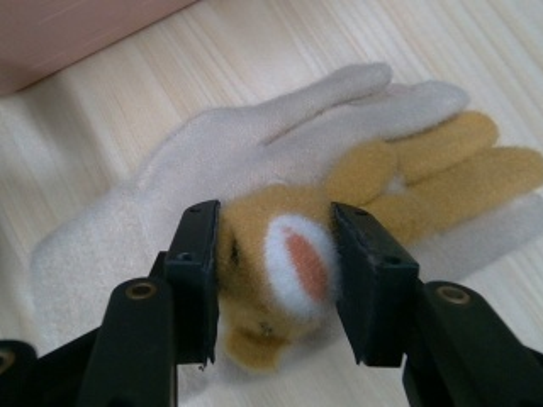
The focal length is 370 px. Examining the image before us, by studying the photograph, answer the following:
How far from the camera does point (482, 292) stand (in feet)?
0.620

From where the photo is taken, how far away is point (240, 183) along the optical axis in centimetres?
14.4

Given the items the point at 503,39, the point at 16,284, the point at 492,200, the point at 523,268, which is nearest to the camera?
the point at 492,200

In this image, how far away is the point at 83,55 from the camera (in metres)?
0.186

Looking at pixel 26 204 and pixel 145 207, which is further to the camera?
pixel 26 204

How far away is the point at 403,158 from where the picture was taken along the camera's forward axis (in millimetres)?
147

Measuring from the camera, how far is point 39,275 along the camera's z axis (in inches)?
6.25

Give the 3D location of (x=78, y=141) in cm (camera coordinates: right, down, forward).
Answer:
(-10.2, -3.3, 18.6)

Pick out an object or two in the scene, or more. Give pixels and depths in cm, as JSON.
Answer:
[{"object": "mustard-yellow glove", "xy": [421, 167], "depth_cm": 14.6}, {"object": "cream glove", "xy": [235, 144], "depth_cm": 15.7}]

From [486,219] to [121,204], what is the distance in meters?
0.148

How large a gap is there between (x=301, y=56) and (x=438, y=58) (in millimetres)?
75

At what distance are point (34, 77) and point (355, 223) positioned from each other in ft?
0.600

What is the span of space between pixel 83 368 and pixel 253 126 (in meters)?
0.120

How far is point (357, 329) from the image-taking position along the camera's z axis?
0.268 ft

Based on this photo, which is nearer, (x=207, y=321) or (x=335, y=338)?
(x=207, y=321)

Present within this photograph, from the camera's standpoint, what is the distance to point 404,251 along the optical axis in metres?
0.079

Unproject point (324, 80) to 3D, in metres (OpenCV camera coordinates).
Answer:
(0.024, -0.057, 0.175)

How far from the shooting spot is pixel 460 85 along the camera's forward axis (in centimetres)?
20.7
